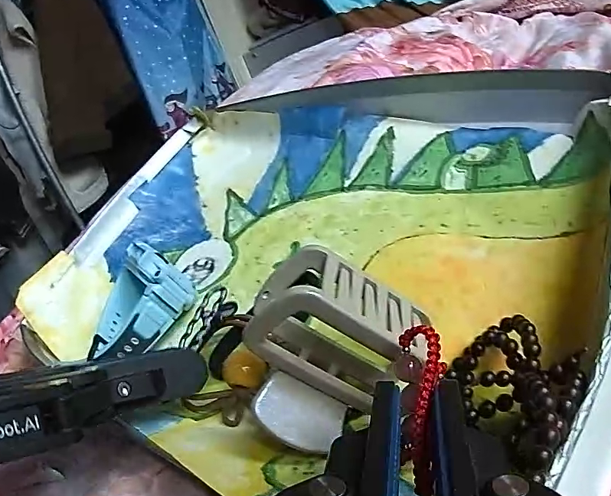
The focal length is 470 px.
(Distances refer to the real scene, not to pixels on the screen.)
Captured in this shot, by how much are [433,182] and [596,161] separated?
9.2 cm

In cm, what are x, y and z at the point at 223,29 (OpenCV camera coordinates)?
(-28.8, -69.2, 138.3)

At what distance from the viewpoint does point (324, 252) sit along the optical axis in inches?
6.15

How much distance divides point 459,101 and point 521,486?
248 millimetres

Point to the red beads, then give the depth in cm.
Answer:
(428, 373), 11.5 cm

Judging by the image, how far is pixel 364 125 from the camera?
311 millimetres

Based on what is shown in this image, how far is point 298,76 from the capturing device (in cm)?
53.4

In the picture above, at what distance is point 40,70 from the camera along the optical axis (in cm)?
95.0

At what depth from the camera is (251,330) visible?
0.147 metres

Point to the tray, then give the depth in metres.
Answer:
[603, 364], 0.105 metres

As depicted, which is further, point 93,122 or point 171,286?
point 93,122

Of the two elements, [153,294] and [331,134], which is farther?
[331,134]

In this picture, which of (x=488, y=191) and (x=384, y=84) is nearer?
(x=488, y=191)

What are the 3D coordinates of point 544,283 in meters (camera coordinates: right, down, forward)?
(0.092, 0.013, 0.166)

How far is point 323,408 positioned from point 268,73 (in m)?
0.601

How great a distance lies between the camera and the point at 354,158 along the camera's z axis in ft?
0.981

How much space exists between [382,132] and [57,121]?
94.0 centimetres

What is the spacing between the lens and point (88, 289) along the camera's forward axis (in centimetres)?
32.7

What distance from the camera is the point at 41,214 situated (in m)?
1.308
